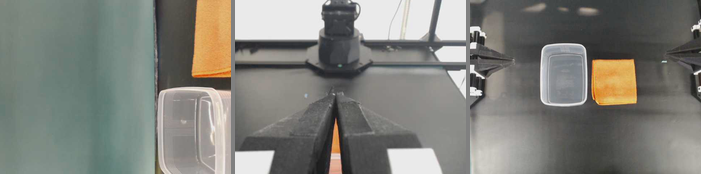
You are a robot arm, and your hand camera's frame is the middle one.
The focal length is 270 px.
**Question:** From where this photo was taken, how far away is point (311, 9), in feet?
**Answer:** 4.0 ft

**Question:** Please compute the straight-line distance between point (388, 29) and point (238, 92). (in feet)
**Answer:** 2.7 ft

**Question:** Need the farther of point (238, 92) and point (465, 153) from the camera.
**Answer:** Point (238, 92)

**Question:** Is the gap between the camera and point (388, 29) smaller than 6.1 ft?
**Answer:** Yes

